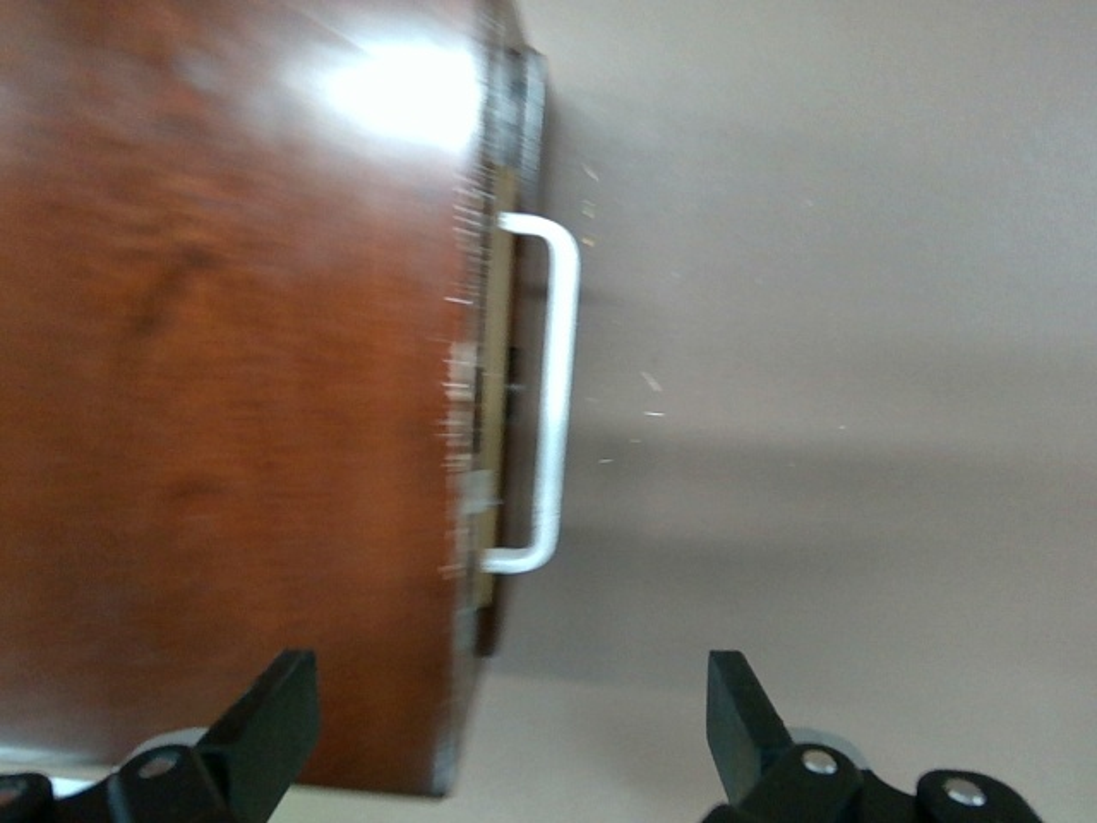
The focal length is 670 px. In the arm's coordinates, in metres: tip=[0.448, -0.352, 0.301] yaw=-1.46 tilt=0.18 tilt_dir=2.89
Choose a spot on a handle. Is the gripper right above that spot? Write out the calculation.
Handle: pixel (552, 395)
Spot straight below the gripper: (554, 455)
Offset right in the picture ~ -0.001 m
Offset up in the picture ~ 0.028 m
Picture right, in the arm's axes = (cos(yaw), sin(yaw)) = (cos(-1.46), sin(-1.46)) = (0.111, -0.994)
Picture up, in the arm's axes = (-sin(yaw), cos(yaw)) = (0.994, 0.111)
Move = offset right * picture right + offset up * picture up = -0.001 * (0.111, -0.994) + 0.028 * (0.994, 0.111) = (0.028, 0.004) m
Target = tip + move = (0.448, -0.352) + (0.028, 0.004) = (0.476, -0.348) m
Length of the move = sqrt(0.028**2 + 0.004**2) = 0.028 m
Lined up (within 0.02 m)? 0.028 >= 0.02, so no
